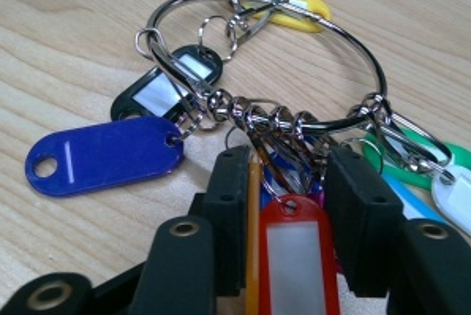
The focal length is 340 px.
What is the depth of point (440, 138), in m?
0.139
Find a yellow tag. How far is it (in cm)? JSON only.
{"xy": [285, 21], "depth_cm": 15.3}
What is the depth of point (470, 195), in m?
0.123
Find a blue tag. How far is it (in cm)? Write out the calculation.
Pixel: (111, 154)
Endpoints: (25, 171), (178, 140)
Apparent size = sqrt((178 - 25)^2 + (171 - 140)^2) = 156 px
Actual size: about 4.6 cm
Distance from the camera = focal length * actual size / apparent size = 340 * 4.6 / 156 = 10.0 cm
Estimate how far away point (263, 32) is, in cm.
15.1
